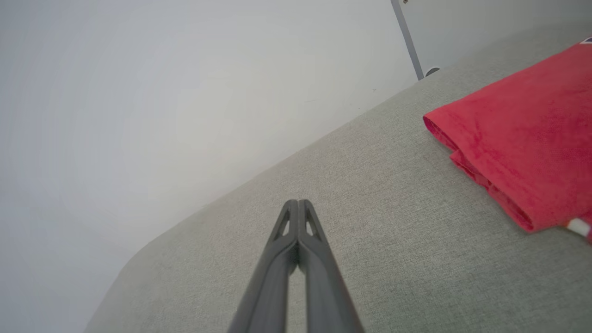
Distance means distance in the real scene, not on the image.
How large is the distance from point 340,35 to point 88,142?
790mm

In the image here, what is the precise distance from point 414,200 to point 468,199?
0.139 ft

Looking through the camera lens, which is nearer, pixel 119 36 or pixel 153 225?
pixel 119 36

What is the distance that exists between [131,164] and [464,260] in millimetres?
866

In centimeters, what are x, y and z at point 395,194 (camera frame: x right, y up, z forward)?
(10.1, -2.9, 23.2)

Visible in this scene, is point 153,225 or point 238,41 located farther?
point 153,225

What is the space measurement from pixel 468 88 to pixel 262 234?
1.084 ft

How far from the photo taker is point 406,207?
8.43 inches

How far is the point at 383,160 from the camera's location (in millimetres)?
278

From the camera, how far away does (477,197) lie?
0.184m

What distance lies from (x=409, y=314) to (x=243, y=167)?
631 mm

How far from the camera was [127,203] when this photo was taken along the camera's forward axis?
82.5cm

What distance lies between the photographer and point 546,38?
0.286 meters

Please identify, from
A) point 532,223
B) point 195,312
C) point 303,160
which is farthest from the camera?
point 303,160

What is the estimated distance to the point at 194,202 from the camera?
0.816 meters

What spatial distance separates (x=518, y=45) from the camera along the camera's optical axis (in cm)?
31.0

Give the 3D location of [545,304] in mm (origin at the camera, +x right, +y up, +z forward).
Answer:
(141, -78, 121)

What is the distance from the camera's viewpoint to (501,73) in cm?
27.5

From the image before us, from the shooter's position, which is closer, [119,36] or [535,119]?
[535,119]

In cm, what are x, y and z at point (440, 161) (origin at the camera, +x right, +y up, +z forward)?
(14.6, 0.4, 22.9)

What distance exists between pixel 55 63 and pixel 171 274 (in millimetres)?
627

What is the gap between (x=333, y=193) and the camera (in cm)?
28.6

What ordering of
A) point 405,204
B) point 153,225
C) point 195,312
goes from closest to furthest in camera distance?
point 405,204
point 195,312
point 153,225
